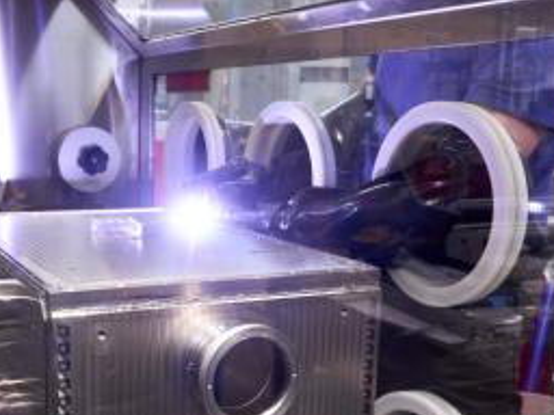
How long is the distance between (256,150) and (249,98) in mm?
125

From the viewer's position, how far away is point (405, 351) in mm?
1144

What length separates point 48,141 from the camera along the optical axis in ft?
6.43

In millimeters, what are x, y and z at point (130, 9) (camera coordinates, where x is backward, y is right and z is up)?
(-1981, -371, 494)

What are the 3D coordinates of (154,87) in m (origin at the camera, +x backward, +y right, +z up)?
(-2.04, -0.32, 0.31)

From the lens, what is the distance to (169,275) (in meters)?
0.81

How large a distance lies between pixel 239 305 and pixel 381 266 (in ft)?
1.30

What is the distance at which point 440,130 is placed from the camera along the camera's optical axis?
3.64 ft

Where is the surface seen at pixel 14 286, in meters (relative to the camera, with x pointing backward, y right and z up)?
(-0.85, -0.30, -0.09)

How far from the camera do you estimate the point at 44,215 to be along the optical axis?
51.6 inches

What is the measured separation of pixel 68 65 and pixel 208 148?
0.53 m

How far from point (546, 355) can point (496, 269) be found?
124 mm

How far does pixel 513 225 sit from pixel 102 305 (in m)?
0.53

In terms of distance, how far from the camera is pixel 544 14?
37.8 inches

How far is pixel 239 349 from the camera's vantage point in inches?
33.0

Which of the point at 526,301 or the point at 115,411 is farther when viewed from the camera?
the point at 526,301

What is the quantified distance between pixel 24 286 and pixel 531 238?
1.99ft

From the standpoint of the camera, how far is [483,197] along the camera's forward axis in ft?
3.44

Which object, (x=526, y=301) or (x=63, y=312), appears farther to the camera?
(x=526, y=301)

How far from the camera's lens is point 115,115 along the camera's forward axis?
2.06m
